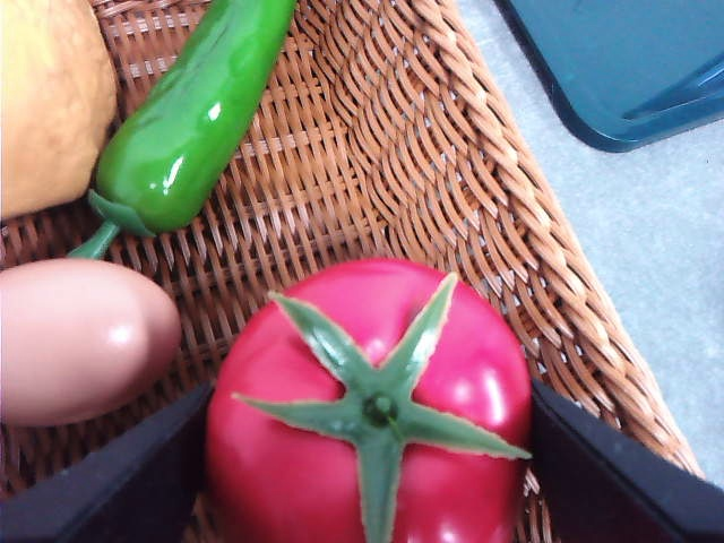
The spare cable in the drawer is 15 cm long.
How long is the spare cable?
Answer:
The spare cable is 15 cm long.
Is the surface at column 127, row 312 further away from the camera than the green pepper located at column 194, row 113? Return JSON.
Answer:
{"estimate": false}
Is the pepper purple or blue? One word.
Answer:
Green
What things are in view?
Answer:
A tomato, a green pepper, an egg-shaped item, a yellowish-orange item, a wicker basket, a dark teal object and dark gripper fingers are in view.
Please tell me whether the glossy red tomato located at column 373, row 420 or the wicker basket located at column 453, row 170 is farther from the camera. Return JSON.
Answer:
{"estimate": "wicker basket"}
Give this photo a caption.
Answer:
A gripper reaches around a shiny tomato in a woven basket of produce.
